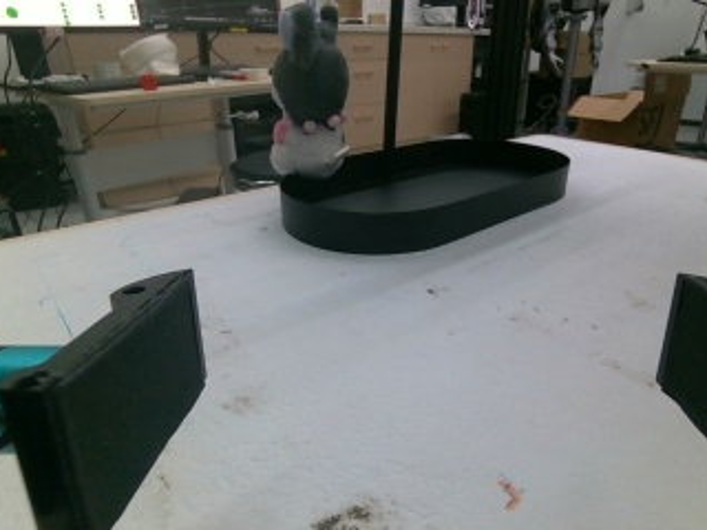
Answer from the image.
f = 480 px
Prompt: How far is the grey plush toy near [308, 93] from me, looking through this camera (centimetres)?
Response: The distance from the camera to the grey plush toy near [308, 93] is 34.8 centimetres.

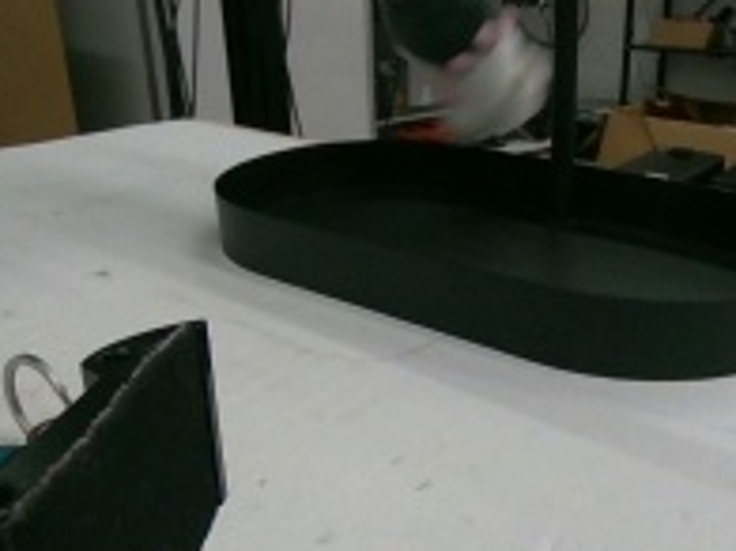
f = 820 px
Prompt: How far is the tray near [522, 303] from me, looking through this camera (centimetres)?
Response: The distance from the camera to the tray near [522, 303] is 28.2 centimetres.

